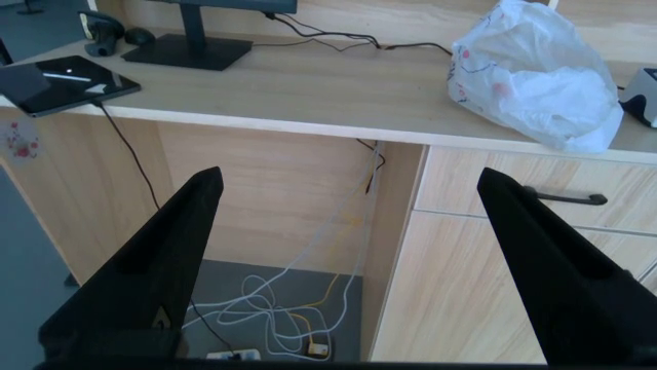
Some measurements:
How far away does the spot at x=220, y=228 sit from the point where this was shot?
About 1.347 meters.
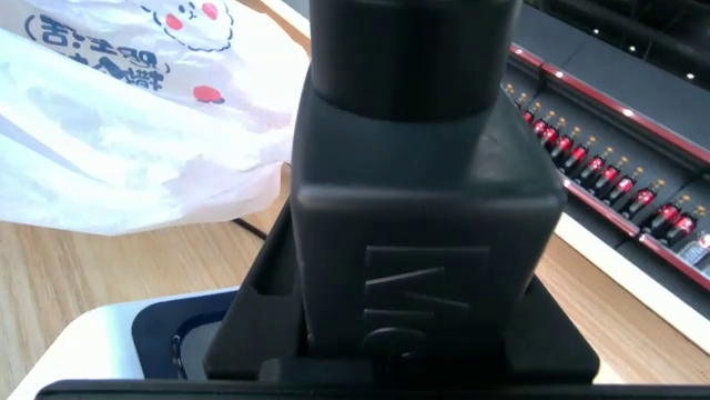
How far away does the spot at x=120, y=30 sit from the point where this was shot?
About 0.286 meters.
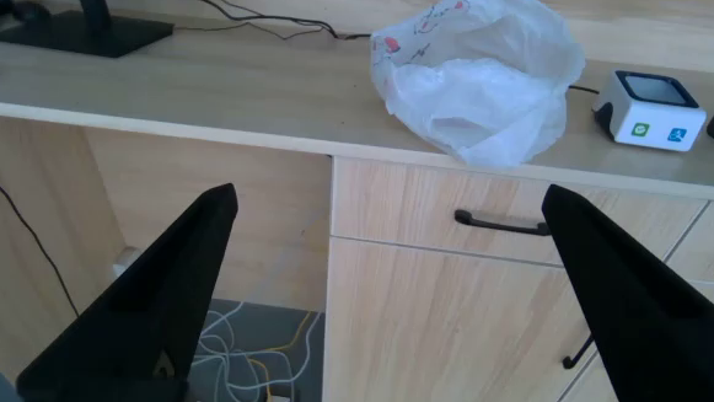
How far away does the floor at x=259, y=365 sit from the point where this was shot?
About 1.236 meters.
